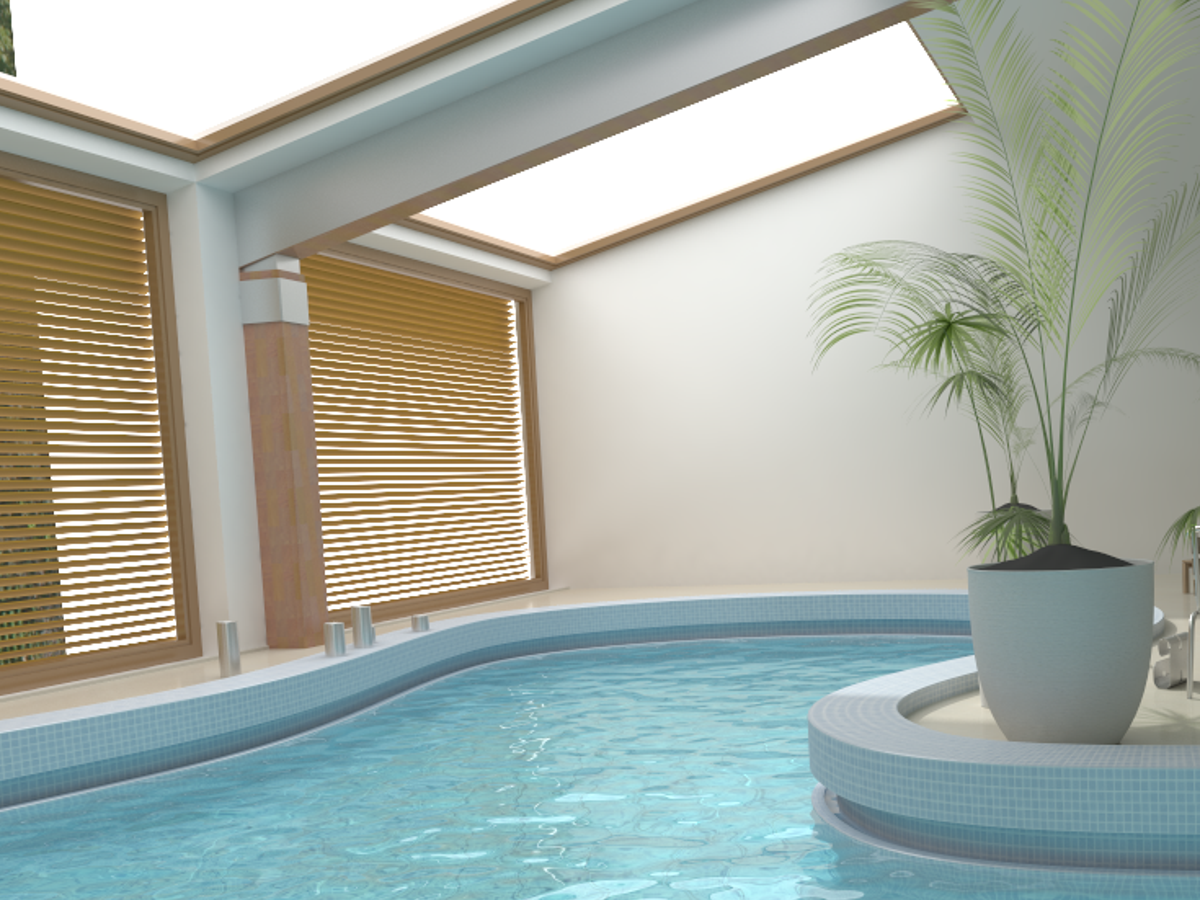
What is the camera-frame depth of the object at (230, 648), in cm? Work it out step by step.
Edges: (225, 620), (230, 677)
Real size parallel to the image plane ~ 33.0 cm
Size in pixels = sqrt((230 - 225)**2 + (677 - 620)**2) = 57 px
Focal length ~ 1450 px
Distance from the camera = focal length * real size / size in pixels = 1450 * 33.0 / 57 = 839.5 cm
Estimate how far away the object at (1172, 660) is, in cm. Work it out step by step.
Edges: (1170, 636), (1169, 688)
Real size parallel to the image plane ~ 23.7 cm
Size in pixels = sqrt((1170 - 1169)**2 + (688 - 636)**2) = 52 px
Distance from the camera = focal length * real size / size in pixels = 1450 * 23.7 / 52 = 660.9 cm
